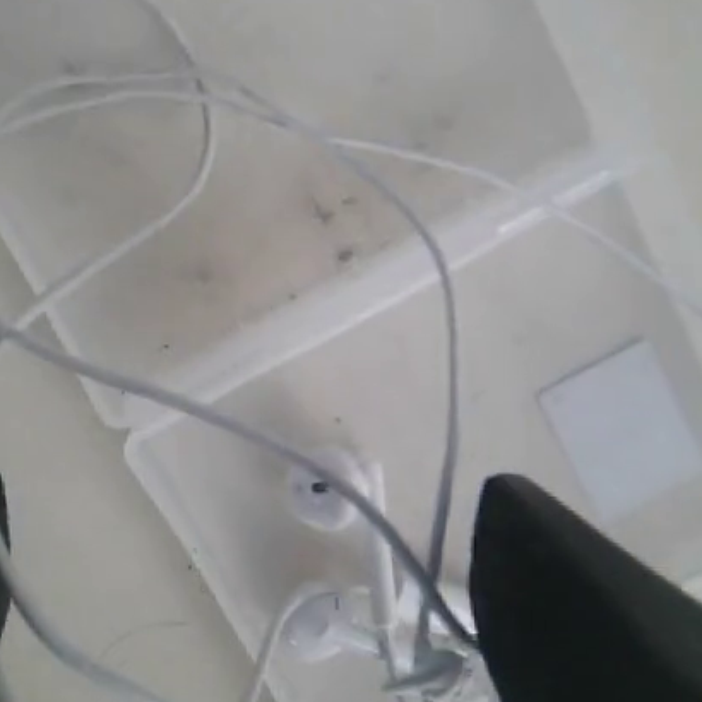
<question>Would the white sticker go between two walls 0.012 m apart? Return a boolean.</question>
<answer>False</answer>
